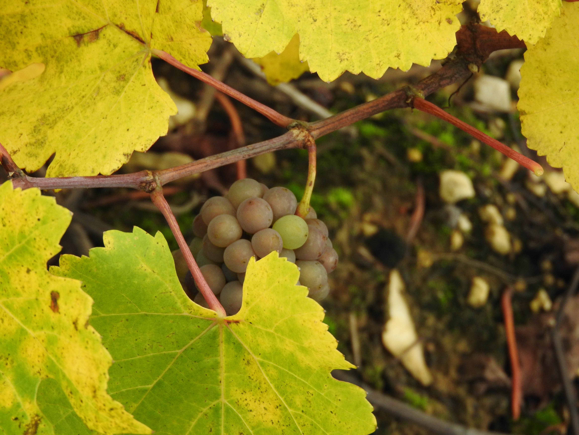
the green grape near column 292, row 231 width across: 0.5 inches.
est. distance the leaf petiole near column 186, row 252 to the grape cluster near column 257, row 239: 1.1 inches.
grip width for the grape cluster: 2.4 inches.
